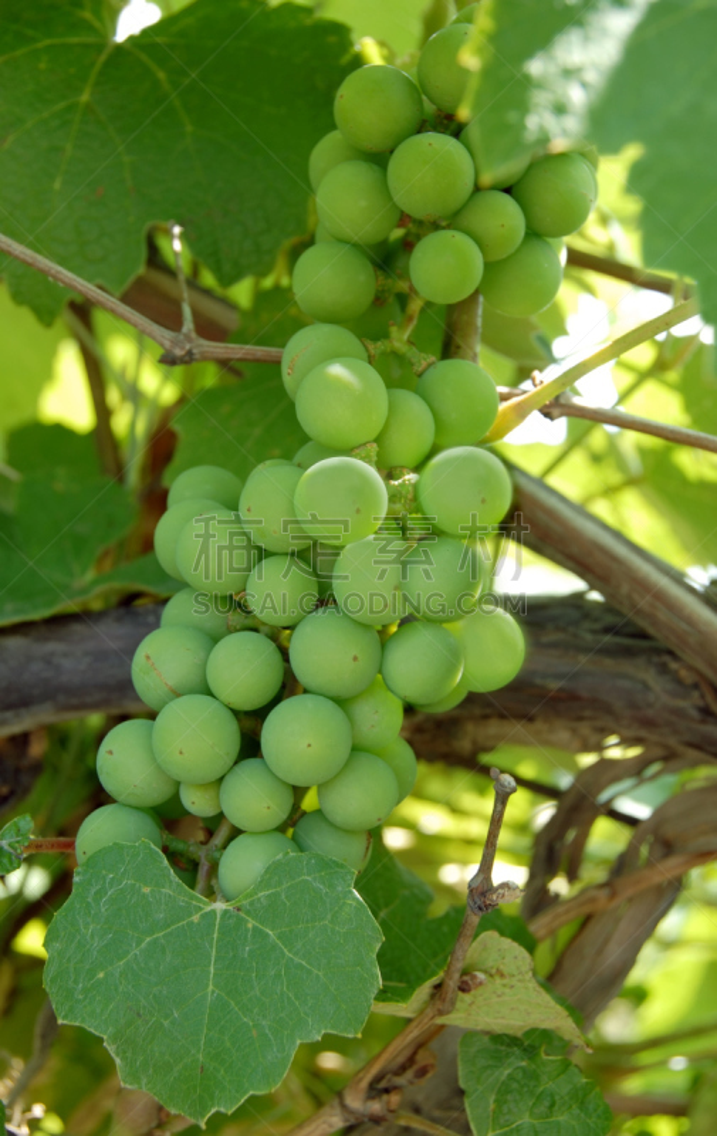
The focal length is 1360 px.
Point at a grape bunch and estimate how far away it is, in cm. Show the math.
Position in the image: (347, 507)
Edges: (226, 898), (467, 24)
Size in pixels = sqrt((467 - 226)^2 + (898 - 24)^2) = 907 px
Physical size ≈ 16.8 cm
Distance = focal length * physical size / size in pixels = 1360 * 16.8 / 907 = 25.2 cm
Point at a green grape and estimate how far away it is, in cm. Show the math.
Position in the image: (196, 739)
Edges: (185, 696), (206, 783)
Size in pixels = sqrt((206 - 185)^2 + (783 - 696)^2) = 89 px
Physical size ≈ 1.6 cm
Distance = focal length * physical size / size in pixels = 1360 * 1.6 / 89 = 24.4 cm
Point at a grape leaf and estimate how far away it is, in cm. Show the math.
Position in the image: (210, 973)
Edges: (46, 973), (375, 970)
Size in pixels = sqrt((375 - 46)^2 + (973 - 970)^2) = 329 px
Physical size ≈ 5.6 cm
Distance = focal length * physical size / size in pixels = 1360 * 5.6 / 329 = 23.1 cm
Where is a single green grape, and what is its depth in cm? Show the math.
Position in the image: (464, 490)
Edges: (418, 486), (511, 494)
Size in pixels = sqrt((511 - 418)^2 + (494 - 486)^2) = 93 px
Physical size ≈ 1.7 cm
Distance = focal length * physical size / size in pixels = 1360 * 1.7 / 93 = 24.9 cm
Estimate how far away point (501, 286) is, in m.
0.277
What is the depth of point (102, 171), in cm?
33.2
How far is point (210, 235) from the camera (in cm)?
34.0
